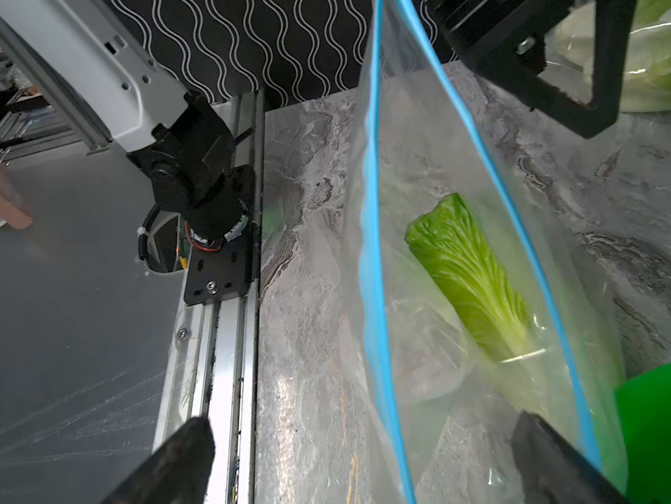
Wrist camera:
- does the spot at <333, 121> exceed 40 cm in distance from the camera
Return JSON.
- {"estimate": true}
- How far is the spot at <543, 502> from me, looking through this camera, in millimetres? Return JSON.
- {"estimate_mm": 82}
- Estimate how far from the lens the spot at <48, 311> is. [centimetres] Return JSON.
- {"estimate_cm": 45.4}
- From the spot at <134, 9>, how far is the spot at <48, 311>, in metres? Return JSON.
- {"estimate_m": 0.409}
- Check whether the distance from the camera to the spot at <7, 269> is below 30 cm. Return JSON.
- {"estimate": false}
